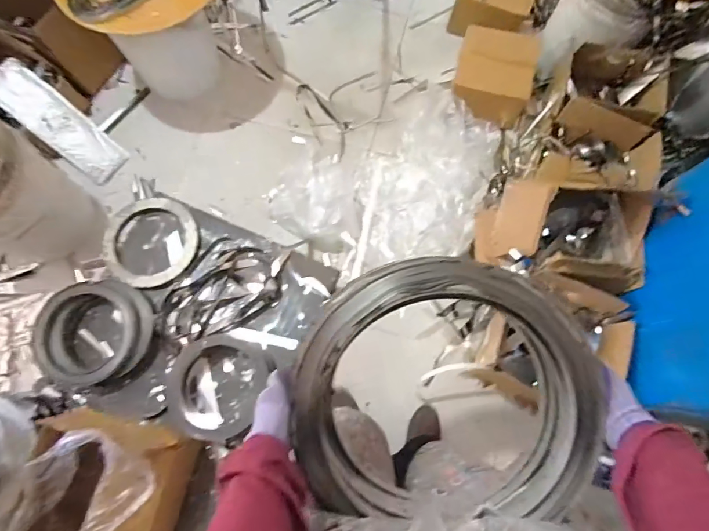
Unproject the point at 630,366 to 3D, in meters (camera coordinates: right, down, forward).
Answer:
(0.652, 0.238, 0.972)

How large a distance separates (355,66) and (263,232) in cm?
72.1

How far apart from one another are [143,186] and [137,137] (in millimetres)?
192

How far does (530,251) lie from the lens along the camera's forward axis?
110.8cm

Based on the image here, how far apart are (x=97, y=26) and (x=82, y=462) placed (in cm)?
112.2

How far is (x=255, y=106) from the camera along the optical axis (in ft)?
4.957

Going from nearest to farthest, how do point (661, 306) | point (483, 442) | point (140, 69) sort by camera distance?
point (661, 306)
point (483, 442)
point (140, 69)

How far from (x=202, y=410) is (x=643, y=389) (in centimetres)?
102.8

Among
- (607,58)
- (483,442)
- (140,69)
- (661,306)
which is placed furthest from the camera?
(140,69)

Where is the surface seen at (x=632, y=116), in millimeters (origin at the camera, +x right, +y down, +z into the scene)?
(829, -445, 1227)

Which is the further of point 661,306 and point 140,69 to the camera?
point 140,69

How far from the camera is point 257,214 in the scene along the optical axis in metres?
1.406

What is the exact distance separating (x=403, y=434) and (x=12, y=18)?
6.144 ft

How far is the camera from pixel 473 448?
3.765ft

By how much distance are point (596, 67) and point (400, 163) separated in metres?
0.683

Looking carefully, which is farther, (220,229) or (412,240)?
(412,240)

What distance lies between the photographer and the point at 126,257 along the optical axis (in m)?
1.169

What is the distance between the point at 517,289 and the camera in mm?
476

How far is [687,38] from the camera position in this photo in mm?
1245

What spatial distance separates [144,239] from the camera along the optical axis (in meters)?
1.187

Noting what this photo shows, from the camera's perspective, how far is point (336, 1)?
1637 millimetres

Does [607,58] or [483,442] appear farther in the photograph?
[607,58]

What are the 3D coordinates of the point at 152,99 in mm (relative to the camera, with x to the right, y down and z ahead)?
(-732, -599, 1490)
